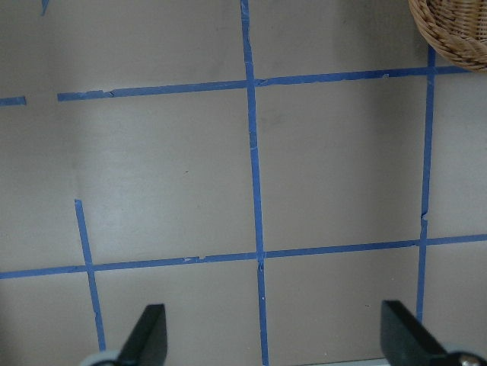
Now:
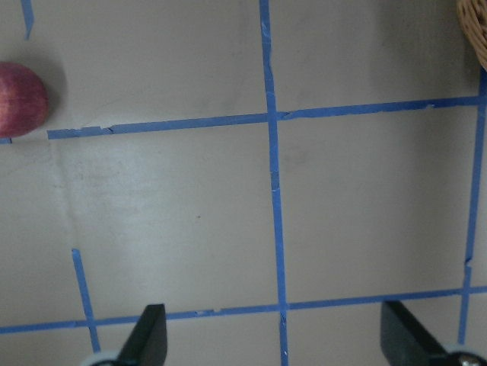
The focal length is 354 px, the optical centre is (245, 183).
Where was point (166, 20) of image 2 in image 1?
out of view
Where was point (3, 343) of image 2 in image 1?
out of view
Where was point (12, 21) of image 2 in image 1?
out of view
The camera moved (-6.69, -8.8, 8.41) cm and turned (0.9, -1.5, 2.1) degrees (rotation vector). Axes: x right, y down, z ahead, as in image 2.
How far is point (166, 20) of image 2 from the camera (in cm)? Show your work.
Same point in image 1: out of view, so can't triangulate
Depth ≈ 34.8 cm
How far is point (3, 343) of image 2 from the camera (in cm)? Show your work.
Same point in image 1: out of view, so can't triangulate
Depth ≈ 42.1 cm
